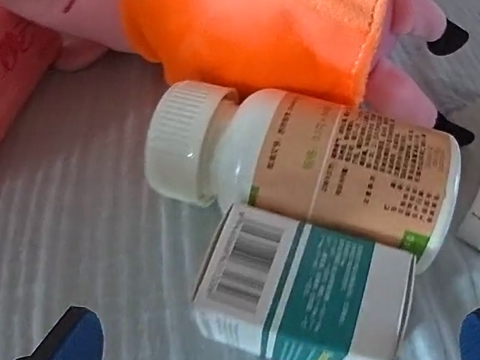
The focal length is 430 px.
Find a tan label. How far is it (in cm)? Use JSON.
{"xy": [354, 171], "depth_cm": 12.8}
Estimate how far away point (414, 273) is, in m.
0.123
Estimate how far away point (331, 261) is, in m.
0.122
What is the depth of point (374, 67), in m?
0.159
